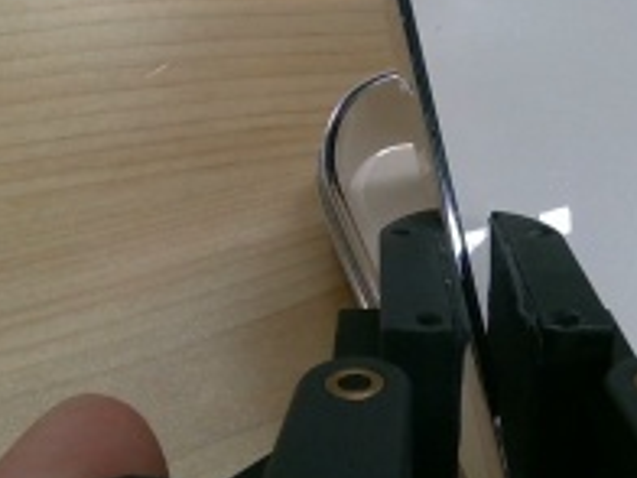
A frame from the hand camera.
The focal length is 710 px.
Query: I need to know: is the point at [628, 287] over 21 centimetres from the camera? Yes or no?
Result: No
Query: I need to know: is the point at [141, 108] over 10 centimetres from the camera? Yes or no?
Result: Yes
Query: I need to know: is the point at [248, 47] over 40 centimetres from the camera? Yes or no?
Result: No
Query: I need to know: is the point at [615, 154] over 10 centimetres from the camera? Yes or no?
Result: Yes
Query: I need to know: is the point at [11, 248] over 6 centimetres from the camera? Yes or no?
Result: Yes
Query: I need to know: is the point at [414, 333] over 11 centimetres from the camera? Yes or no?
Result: No
